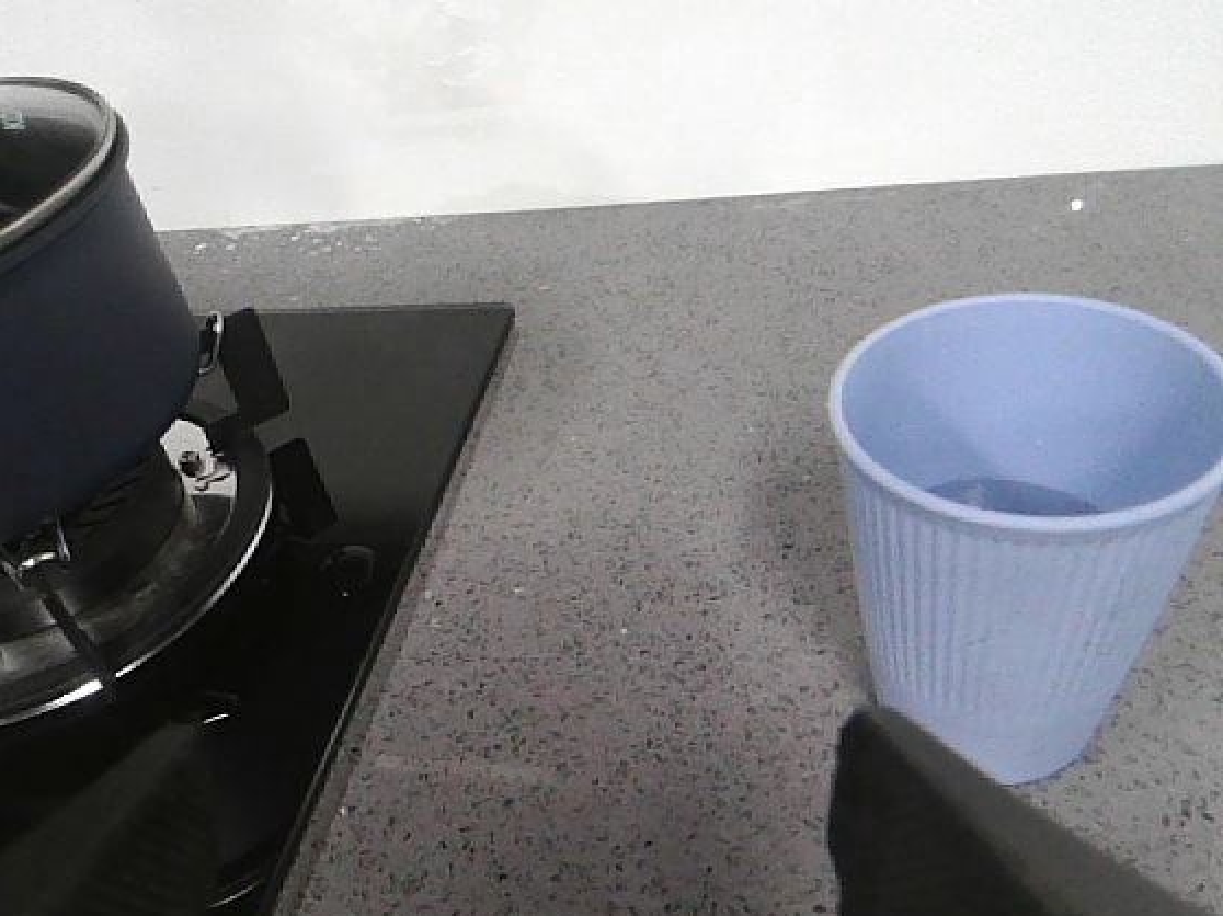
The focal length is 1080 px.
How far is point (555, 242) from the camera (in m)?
0.543
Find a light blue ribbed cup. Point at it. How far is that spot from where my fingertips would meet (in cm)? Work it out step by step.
Where the fingertips would meet: at (542, 796), depth ≈ 11.7 cm
Light blue ribbed cup: at (1031, 439), depth ≈ 27.8 cm
Ahead = object depth − fingertip depth = 27.8 − 11.7 = 16.1 cm
Right of the fingertips ≈ 12.9 cm
Down from the fingertips ≈ -4.8 cm
Straight-line distance = √(ahead² + right² + down²) = √(16.1² + 12.9² + (-4.8)²) = 21.2 cm
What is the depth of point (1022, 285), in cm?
44.9
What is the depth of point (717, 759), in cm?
30.5
